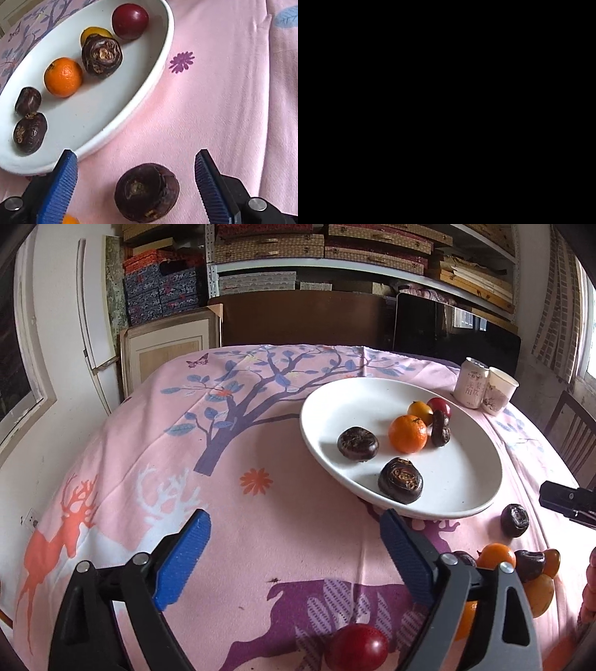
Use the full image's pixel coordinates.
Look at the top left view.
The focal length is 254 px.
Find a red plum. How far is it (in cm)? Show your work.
Location: (130, 20)
Edges: (115, 9), (143, 32)
Apparent size = √((143 - 115)² + (32 - 9)²) = 36 px
Physical size ≈ 4.0 cm
Distance from the camera = focal length · physical size / apparent size = 254 · 4.0 / 36 = 28.2 cm
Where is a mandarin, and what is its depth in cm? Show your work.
Location: (63, 77)
Edges: (49, 91), (77, 63)
Apparent size = √((77 - 49)² + (91 - 63)²) = 40 px
Physical size ≈ 4.4 cm
Distance from the camera = focal length · physical size / apparent size = 254 · 4.4 / 40 = 27.9 cm
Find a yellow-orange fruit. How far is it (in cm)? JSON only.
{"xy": [90, 32], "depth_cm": 27.3}
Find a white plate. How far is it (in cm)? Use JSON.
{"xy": [127, 114], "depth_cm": 17.6}
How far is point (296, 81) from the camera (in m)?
0.152
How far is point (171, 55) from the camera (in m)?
0.244
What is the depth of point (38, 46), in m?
0.364
